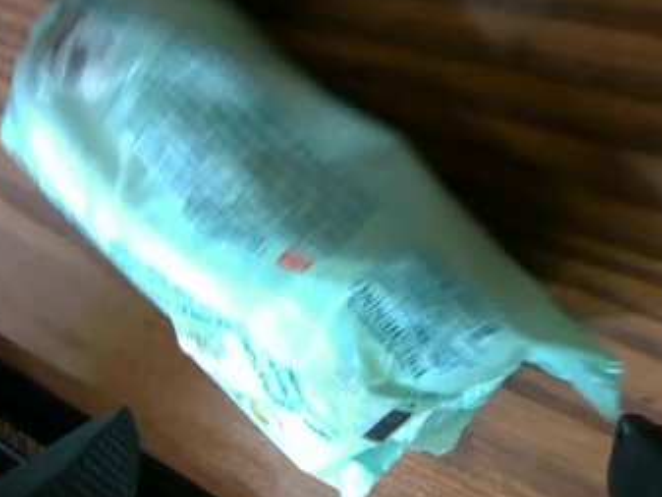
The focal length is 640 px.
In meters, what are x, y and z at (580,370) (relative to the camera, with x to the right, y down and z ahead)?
(0.039, 0.019, 0.099)

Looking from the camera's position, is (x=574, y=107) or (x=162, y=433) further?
(x=162, y=433)

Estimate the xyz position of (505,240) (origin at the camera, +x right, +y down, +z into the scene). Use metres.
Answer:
(0.032, -0.002, 0.116)

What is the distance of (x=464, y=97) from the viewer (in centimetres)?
10.6

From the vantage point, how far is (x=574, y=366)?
0.097 meters

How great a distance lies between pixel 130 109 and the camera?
0.098 metres

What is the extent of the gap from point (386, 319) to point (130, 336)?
0.143 metres

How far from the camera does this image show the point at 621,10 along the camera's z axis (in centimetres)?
8.6

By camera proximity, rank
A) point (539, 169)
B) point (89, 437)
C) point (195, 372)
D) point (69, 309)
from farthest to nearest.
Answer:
point (69, 309)
point (195, 372)
point (539, 169)
point (89, 437)

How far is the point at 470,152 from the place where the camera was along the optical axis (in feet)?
0.364

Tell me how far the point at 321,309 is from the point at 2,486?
0.145 feet

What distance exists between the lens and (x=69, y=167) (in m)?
0.106

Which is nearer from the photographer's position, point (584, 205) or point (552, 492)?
point (584, 205)

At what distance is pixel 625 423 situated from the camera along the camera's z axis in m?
0.089

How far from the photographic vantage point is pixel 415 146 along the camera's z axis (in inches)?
4.59

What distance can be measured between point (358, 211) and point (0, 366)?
256mm

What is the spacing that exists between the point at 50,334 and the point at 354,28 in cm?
19.1

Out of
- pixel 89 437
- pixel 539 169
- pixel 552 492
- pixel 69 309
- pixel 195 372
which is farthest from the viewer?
pixel 69 309

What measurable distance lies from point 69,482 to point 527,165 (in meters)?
0.081

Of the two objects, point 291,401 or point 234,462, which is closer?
point 291,401

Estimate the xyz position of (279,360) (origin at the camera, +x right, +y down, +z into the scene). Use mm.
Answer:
(-8, 17, 102)

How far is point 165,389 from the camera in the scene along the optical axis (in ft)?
0.720

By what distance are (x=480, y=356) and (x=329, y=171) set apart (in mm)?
35
